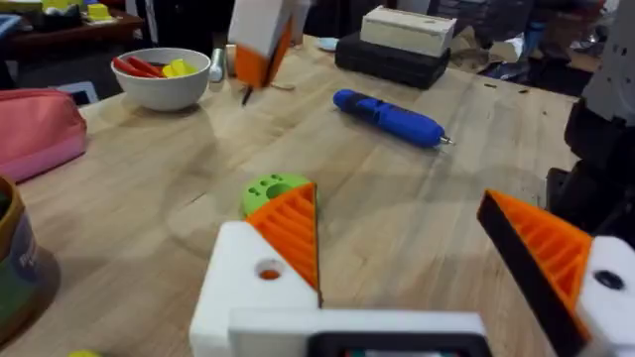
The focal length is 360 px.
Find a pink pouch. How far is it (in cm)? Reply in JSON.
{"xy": [43, 124], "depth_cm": 44.4}
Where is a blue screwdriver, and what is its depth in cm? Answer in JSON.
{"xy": [404, 123], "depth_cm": 56.7}
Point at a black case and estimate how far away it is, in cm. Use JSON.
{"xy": [411, 68], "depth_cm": 76.0}
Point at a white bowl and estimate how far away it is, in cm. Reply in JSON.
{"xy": [164, 94], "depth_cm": 55.7}
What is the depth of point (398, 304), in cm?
33.7
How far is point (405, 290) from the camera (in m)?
0.351
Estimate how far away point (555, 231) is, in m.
0.165
